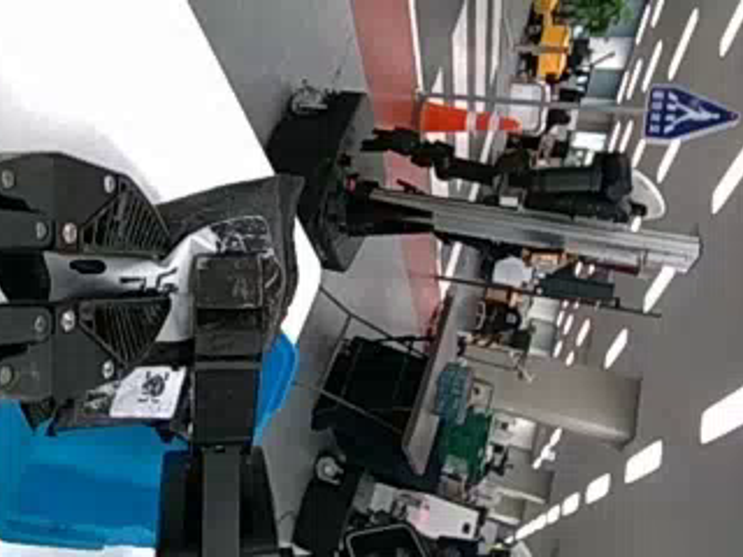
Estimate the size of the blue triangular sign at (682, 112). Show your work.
Actual size ≈ 49.9 cm
Endpoints: (646, 112), (734, 112)
Apparent size = 734 - 646 = 88 px
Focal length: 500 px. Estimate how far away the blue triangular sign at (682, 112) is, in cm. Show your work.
Distance = focal length * actual size / apparent size = 500 * 49.9 / 88 = 283.5 cm
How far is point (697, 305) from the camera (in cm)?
475.9
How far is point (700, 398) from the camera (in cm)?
424.8
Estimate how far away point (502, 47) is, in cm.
678.5
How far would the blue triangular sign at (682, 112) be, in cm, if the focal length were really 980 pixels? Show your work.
Distance = focal length * actual size / apparent size = 980 * 49.9 / 88 = 555.7 cm
